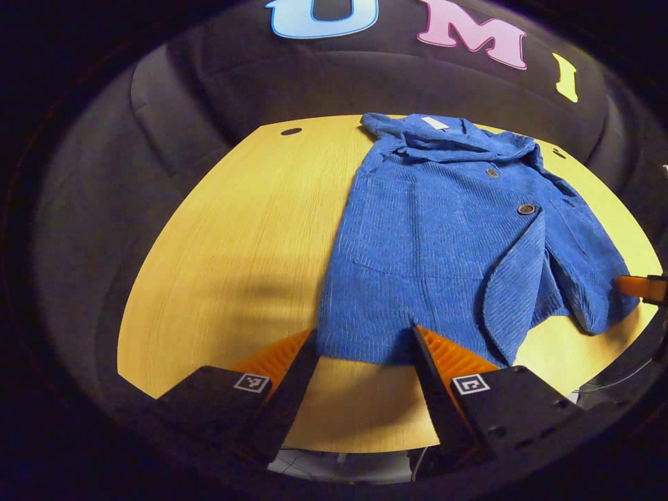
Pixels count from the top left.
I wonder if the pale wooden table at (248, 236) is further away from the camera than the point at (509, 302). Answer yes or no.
yes
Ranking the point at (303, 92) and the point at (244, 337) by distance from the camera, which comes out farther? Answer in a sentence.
The more distant is the point at (303, 92).
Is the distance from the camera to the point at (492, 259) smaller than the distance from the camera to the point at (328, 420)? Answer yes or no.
no
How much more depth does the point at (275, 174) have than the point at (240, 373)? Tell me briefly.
By about 25.3 cm.
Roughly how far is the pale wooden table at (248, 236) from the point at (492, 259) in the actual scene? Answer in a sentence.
It comes to 25.4 cm.
